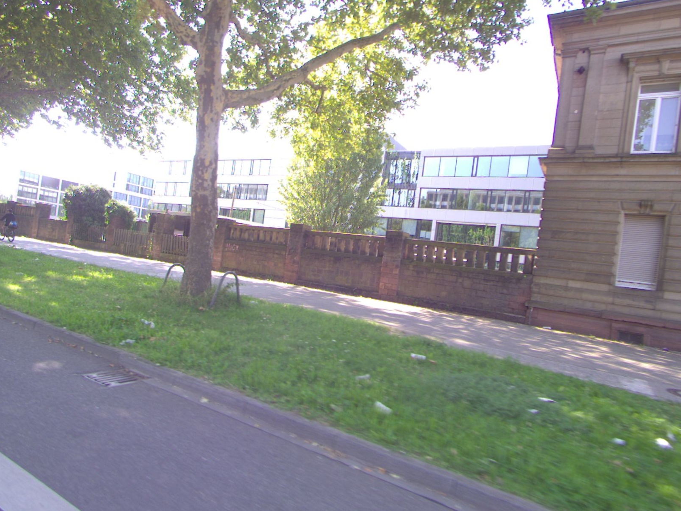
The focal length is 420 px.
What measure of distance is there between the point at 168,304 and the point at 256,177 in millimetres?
59769

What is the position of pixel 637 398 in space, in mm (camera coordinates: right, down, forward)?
(4201, 1943, 5888)

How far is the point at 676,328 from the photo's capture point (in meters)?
11.5

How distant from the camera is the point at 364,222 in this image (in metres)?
32.6

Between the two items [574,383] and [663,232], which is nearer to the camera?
[574,383]

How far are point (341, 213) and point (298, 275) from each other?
17.5 meters

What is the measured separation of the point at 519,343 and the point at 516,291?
15.3 feet

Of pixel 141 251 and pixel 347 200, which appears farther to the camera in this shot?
pixel 347 200

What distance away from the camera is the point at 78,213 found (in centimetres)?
2769

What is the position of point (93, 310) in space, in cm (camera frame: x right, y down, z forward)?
(-418, 90, 709)

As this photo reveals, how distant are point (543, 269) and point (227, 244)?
1415 cm

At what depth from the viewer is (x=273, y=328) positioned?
744 cm

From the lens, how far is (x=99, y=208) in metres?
27.9

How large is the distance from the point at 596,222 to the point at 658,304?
9.09 feet

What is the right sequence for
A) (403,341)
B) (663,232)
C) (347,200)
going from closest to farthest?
(403,341) < (663,232) < (347,200)

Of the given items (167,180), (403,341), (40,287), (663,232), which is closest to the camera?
(403,341)

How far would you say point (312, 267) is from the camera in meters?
18.0

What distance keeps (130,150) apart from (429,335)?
65.1ft

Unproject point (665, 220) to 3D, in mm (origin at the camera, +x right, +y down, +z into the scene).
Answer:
(9415, -963, 12173)

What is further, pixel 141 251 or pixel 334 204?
pixel 334 204

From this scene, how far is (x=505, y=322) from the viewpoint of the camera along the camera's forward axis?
13.5 metres

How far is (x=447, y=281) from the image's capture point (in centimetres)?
1502

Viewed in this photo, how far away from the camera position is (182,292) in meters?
9.25
